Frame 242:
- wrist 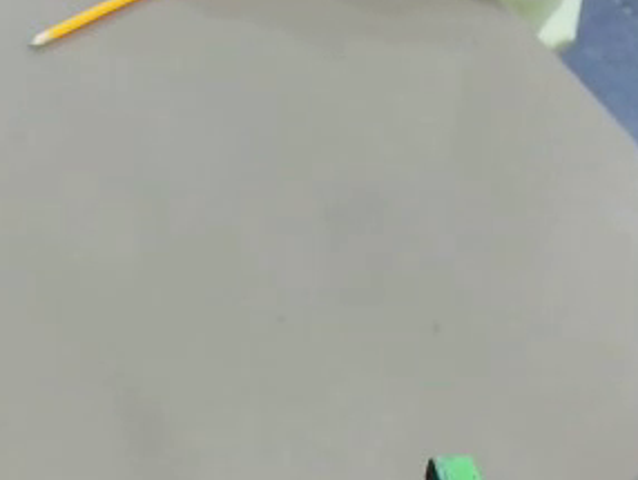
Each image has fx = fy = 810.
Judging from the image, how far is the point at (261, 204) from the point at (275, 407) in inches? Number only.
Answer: 4.8
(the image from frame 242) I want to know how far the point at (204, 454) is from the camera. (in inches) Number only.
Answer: 16.6
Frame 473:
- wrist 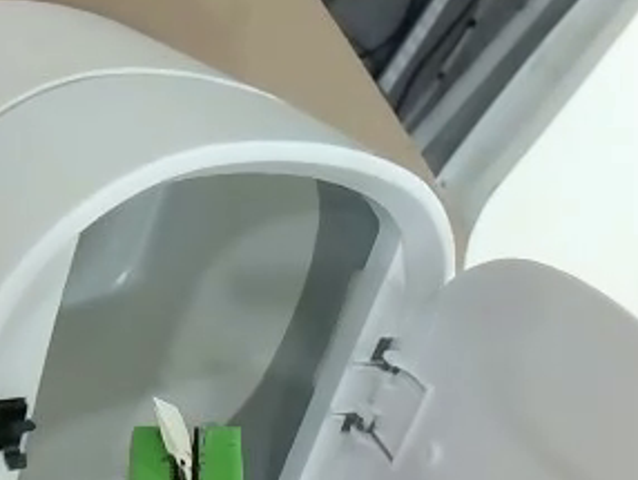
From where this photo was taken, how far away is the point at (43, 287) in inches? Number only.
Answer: 5.3
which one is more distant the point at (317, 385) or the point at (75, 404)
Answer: point at (75, 404)
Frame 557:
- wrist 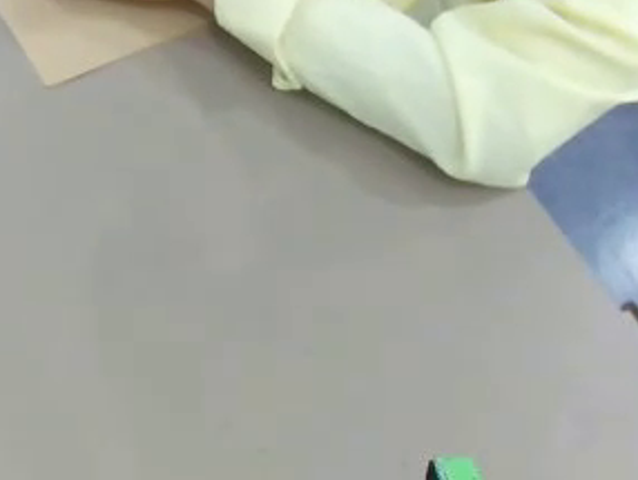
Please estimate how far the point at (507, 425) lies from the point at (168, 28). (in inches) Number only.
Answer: 14.2
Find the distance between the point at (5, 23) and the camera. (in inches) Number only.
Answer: 21.2
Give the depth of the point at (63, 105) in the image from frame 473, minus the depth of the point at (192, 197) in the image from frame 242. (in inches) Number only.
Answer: -12.8
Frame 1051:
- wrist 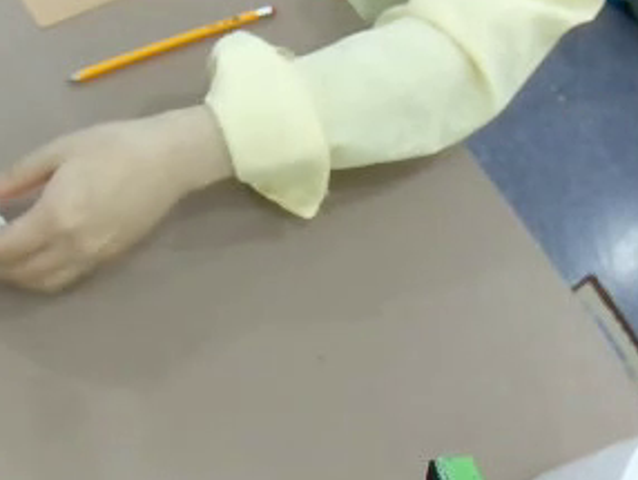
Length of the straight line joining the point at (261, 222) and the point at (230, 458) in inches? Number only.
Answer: 6.6
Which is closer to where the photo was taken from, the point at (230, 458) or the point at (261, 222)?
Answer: point at (230, 458)
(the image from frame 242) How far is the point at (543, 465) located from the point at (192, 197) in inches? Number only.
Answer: 10.2
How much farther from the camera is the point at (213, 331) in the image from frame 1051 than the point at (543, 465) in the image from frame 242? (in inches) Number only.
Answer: 3.2
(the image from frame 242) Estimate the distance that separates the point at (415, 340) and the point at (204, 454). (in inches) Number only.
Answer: 5.4
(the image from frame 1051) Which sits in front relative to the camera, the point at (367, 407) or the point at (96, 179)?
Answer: point at (96, 179)
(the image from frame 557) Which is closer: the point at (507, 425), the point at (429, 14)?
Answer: point at (507, 425)
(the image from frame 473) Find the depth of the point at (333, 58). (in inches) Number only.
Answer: 13.1
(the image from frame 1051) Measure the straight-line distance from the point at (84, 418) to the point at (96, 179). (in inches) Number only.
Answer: 5.9
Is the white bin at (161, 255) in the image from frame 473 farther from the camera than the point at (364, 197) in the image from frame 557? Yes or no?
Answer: No
